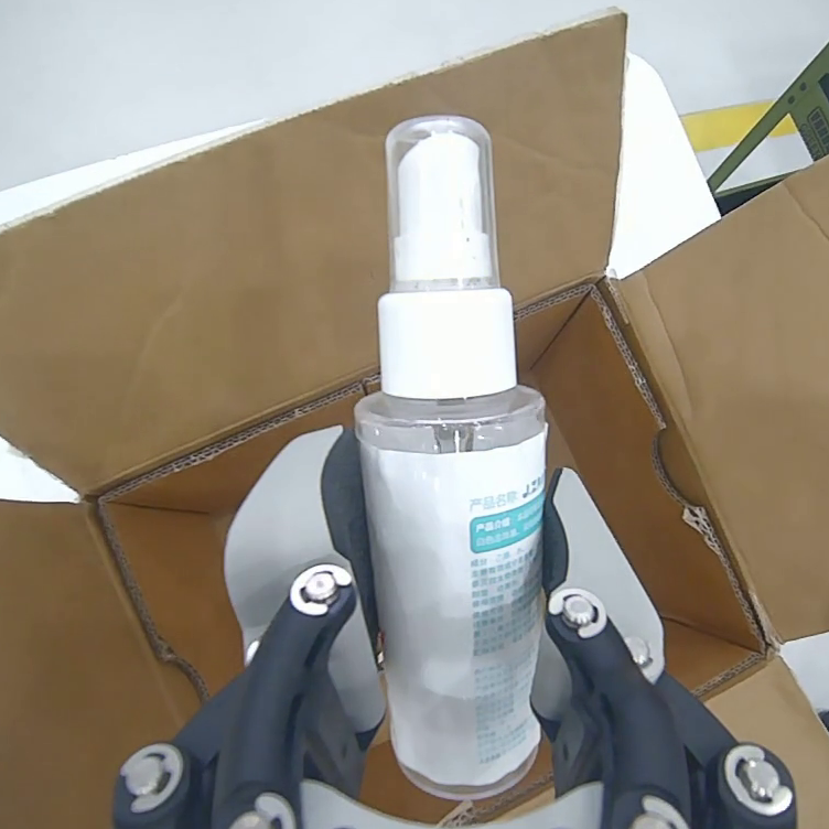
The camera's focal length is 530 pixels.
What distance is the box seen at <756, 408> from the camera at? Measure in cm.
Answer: 27.9
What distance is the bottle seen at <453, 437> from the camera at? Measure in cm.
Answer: 9.6
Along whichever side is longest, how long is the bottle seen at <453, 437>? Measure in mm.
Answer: 149
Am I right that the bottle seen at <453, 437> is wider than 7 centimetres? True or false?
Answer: false
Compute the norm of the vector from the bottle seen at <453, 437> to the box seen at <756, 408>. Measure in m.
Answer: 0.246
